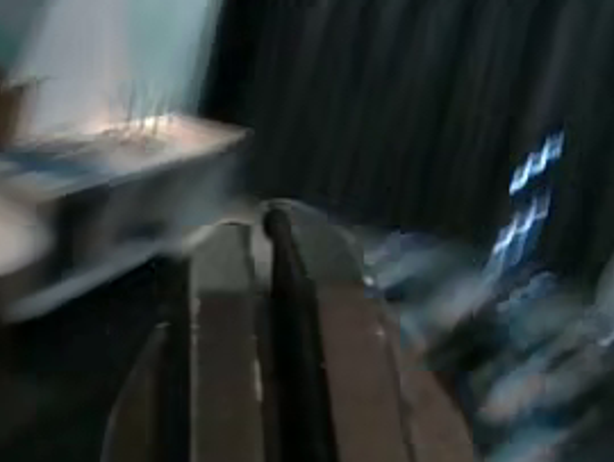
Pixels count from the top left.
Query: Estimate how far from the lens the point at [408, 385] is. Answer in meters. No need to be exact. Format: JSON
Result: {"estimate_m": 0.08}
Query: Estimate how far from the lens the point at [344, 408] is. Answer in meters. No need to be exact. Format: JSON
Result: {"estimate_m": 0.08}
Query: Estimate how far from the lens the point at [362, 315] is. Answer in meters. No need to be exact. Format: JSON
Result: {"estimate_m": 0.08}
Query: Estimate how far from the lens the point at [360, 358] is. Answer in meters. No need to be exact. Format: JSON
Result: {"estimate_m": 0.08}
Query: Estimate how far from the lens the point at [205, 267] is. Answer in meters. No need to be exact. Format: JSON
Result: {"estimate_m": 0.09}
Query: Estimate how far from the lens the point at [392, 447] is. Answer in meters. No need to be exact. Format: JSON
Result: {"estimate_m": 0.08}
